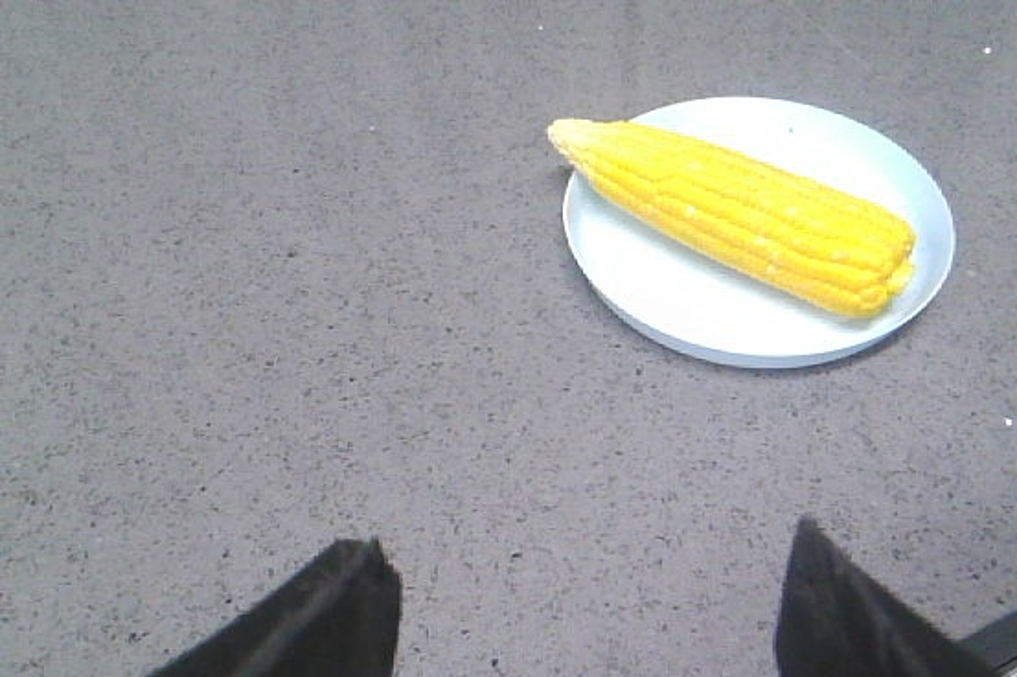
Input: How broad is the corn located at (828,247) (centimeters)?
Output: Something like 4.6 centimeters.
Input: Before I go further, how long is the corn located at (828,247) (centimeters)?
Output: I'd put the corn located at (828,247) at 18.0 centimeters.
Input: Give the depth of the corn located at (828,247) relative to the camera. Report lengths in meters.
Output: The depth is 0.380 meters.
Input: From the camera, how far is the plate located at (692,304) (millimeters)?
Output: The plate located at (692,304) sits about 413 millimeters away.
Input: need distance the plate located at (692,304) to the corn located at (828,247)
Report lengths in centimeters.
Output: I'd say 6.6 centimeters.
